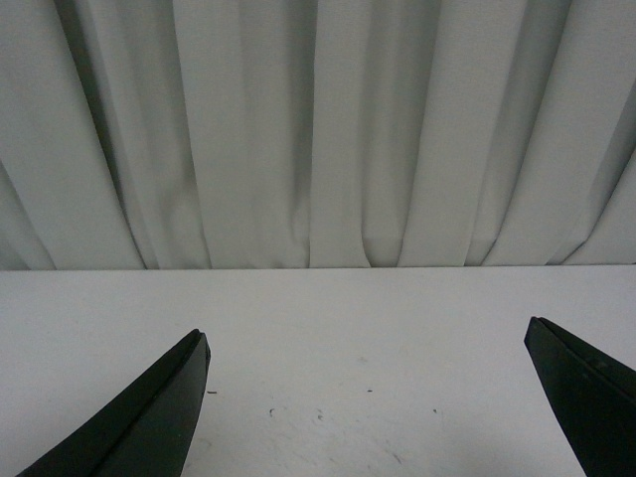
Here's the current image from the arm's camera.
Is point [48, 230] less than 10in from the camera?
no
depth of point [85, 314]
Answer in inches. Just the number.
19.8
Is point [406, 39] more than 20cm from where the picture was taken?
yes
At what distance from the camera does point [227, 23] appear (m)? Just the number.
0.378
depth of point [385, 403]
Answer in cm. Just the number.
38.4
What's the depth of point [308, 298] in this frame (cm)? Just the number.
52.5
